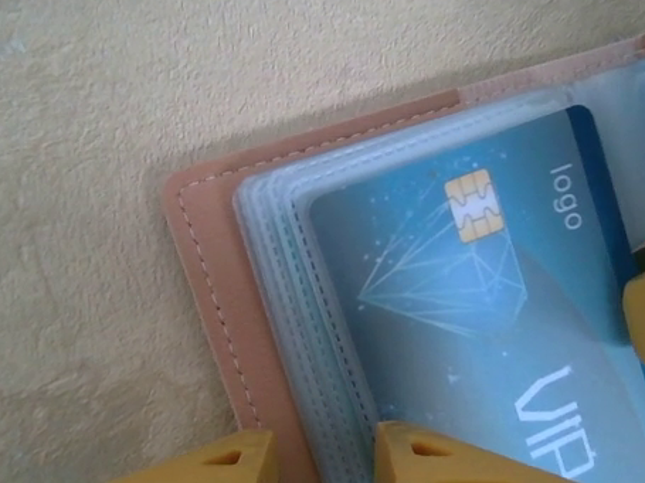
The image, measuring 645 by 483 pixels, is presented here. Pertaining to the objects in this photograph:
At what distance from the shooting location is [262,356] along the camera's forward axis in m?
0.097

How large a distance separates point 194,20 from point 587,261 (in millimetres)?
84

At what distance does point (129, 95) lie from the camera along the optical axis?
0.317 feet

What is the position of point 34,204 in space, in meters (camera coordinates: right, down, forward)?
(-0.049, -0.006, 0.093)

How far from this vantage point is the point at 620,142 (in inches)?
4.46

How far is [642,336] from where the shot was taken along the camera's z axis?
0.096 m

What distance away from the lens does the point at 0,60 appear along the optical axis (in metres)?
0.092

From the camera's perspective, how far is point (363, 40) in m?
0.107

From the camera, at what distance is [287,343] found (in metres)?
0.094

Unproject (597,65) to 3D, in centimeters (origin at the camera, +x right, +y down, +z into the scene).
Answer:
(5.9, -3.8, 11.9)

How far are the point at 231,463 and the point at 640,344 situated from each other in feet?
0.238

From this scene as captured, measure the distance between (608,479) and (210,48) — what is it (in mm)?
108

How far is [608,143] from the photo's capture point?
4.45 inches

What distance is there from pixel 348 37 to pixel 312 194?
0.036m

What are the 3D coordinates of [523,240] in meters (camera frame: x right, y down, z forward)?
(0.035, 0.000, 0.097)

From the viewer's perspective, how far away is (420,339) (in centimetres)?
9.4

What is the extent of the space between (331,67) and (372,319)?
4.9 centimetres

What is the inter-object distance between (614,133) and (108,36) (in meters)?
0.100
